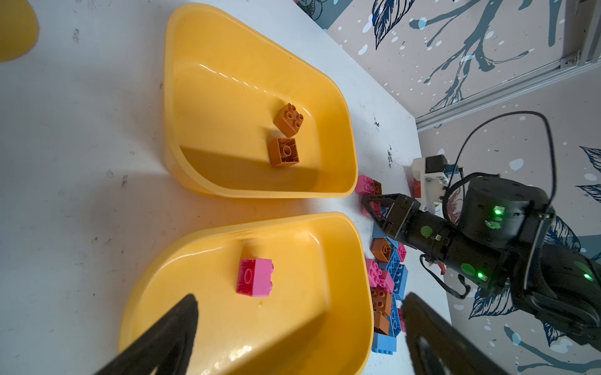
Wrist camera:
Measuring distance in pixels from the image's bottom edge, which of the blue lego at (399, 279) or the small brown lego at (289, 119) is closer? the blue lego
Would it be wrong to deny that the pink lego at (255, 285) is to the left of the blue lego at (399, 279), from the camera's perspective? yes
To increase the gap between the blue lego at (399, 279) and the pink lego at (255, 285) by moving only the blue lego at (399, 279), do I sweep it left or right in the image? right
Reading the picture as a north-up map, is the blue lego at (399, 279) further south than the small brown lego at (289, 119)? yes
